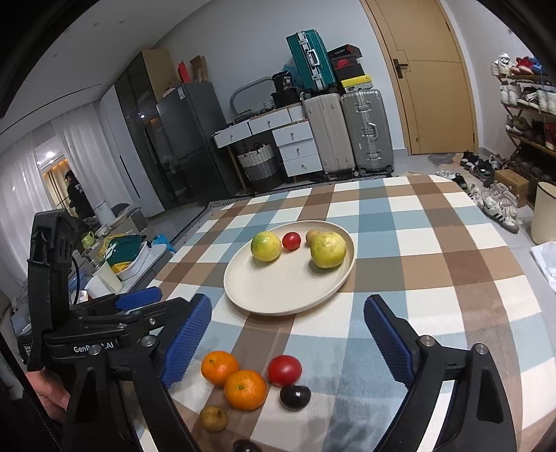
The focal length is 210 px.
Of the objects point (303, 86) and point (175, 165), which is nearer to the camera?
point (303, 86)

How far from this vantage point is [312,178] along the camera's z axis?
6.739ft

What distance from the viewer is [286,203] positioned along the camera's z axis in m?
0.548

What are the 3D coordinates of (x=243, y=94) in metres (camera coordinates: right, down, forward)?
(-0.532, -1.733, 2.061)

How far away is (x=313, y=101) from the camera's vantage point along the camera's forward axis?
5.077ft

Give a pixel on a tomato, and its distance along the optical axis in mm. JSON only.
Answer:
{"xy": [284, 370], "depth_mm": 167}

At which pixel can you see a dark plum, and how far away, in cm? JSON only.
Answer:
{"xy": [294, 396], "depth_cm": 14.6}

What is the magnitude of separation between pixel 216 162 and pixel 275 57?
4.687 feet

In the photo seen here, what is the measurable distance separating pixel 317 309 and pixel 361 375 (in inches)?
3.96

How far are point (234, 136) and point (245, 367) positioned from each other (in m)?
2.162

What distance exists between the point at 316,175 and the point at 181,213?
76.74 inches

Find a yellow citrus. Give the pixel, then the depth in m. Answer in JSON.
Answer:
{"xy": [327, 249], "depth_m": 0.270}

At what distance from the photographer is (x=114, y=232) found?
42.95 inches

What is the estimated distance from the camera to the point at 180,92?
1707 mm

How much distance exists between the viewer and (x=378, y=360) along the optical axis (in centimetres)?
17.0

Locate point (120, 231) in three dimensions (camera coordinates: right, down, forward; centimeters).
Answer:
(-114.5, -6.9, 112.5)

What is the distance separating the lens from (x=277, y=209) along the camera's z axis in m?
0.533

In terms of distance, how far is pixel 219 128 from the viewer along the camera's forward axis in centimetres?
224.0

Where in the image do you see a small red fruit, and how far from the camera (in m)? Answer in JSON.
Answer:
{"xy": [291, 240], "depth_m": 0.349}

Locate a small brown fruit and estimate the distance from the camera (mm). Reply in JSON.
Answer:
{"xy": [214, 418], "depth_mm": 136}

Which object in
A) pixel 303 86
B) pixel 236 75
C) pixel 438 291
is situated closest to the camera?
pixel 438 291

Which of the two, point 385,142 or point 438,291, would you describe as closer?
point 438,291

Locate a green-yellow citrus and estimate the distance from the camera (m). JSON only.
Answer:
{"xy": [265, 246], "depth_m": 0.326}
